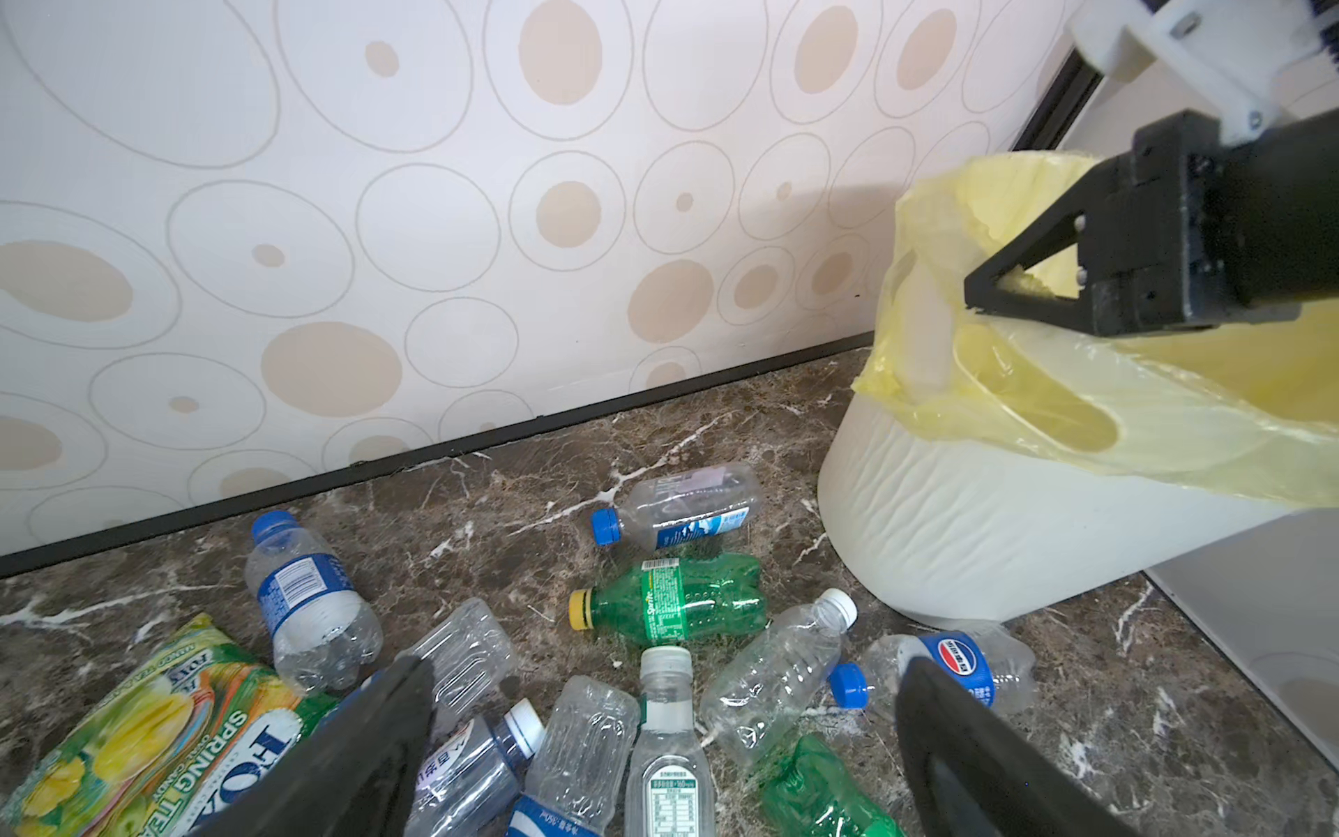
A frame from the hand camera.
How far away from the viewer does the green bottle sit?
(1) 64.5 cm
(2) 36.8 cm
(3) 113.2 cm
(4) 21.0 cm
2

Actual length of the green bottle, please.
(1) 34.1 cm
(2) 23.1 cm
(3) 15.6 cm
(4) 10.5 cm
3

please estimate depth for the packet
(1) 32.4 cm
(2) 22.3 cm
1

